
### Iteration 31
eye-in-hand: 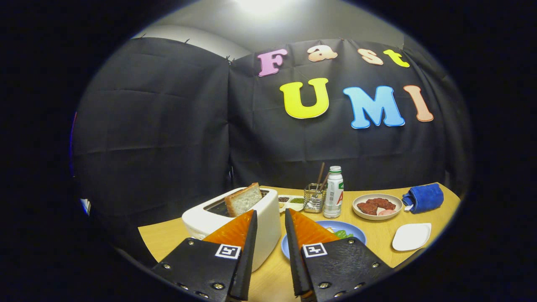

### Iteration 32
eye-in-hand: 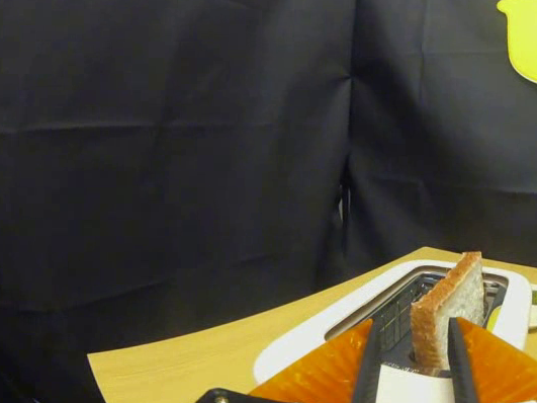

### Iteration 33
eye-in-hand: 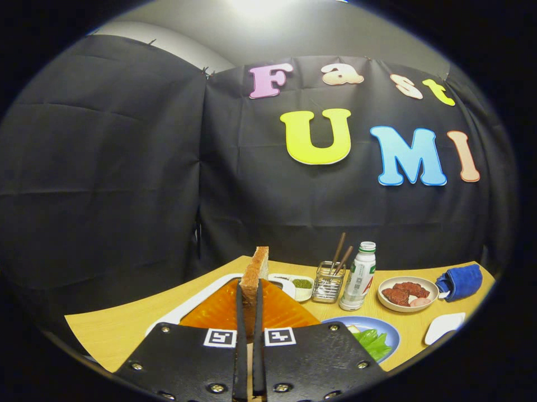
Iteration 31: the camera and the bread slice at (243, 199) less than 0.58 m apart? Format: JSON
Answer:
{"answer": true}
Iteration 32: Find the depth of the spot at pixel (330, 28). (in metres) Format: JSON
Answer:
{"answer_m": 0.903}
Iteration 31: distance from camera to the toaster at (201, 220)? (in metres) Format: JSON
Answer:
{"answer_m": 0.170}
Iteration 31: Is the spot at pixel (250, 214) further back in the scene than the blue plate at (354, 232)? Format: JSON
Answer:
{"answer": false}
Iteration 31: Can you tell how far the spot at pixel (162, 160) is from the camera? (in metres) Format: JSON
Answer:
{"answer_m": 0.643}
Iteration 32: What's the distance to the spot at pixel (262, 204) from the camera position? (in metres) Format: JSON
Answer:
{"answer_m": 0.914}
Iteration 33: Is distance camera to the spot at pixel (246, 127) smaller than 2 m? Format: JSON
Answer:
{"answer": true}
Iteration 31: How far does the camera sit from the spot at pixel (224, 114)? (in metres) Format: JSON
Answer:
{"answer_m": 1.047}
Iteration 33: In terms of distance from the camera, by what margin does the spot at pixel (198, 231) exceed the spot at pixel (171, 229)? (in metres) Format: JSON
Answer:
{"answer_m": 0.177}
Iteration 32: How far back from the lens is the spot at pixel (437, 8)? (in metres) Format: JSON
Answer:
{"answer_m": 0.717}
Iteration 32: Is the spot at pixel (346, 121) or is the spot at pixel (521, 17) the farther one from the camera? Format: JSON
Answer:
{"answer": "spot at pixel (346, 121)"}
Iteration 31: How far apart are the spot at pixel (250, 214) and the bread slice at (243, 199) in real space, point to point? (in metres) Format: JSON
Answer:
{"answer_m": 0.127}
